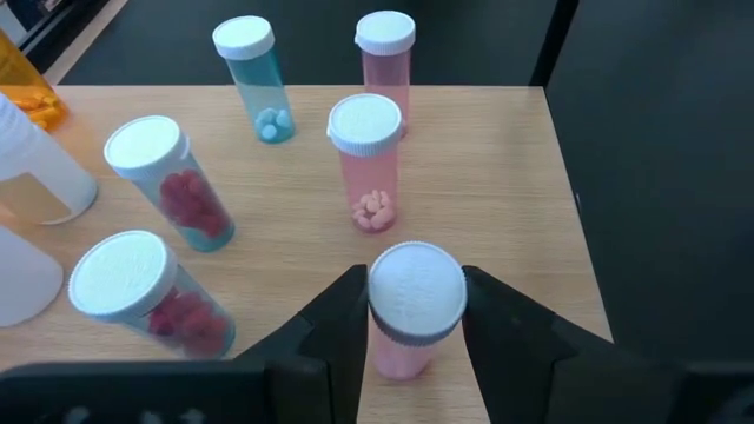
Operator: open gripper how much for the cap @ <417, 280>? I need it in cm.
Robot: The cap @ <417, 280> has a width of 2.2 cm.
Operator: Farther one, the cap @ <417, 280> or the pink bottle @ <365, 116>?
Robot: Ranking the cap @ <417, 280> and the pink bottle @ <365, 116> by depth, the farther comes out as the pink bottle.
